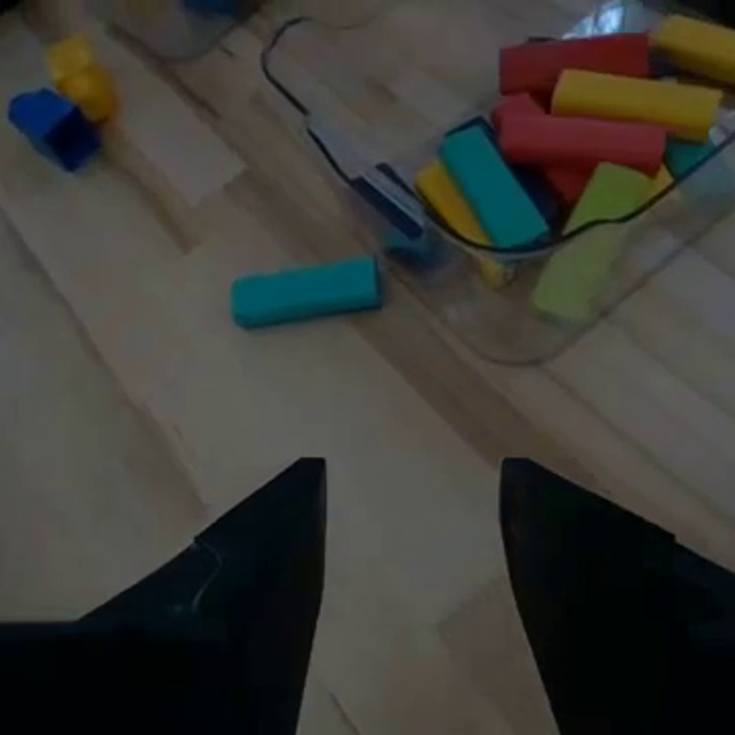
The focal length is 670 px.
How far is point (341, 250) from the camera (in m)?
0.359
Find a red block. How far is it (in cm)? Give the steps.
Pixel: (609, 54)
Edge pixels: (501, 72), (647, 58)
Span in the image = √((647 - 501)² + (72 - 58)²) = 147 px
Physical span ≈ 7.4 cm
Distance from the camera = focal length × physical span / span in the image = 670 × 7.4 / 147 = 33.7 cm
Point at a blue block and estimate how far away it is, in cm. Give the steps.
Pixel: (297, 295)
Edge pixels: (231, 305), (378, 281)
Span in the image = √((378 - 231)² + (305 - 281)²) = 149 px
Physical span ≈ 7.7 cm
Distance from the camera = focal length × physical span / span in the image = 670 × 7.7 / 149 = 34.6 cm
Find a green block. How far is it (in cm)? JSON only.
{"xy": [574, 278], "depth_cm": 29.9}
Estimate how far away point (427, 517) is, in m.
0.287
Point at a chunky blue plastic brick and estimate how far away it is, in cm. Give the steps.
Pixel: (501, 203)
Edge pixels: (469, 203), (513, 174)
Span in the image = √((513 - 469)² + (203 - 174)²) = 53 px
Physical span ≈ 2.6 cm
Distance from the camera = focal length × physical span / span in the image = 670 × 2.6 / 53 = 32.9 cm
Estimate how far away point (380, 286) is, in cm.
34.3
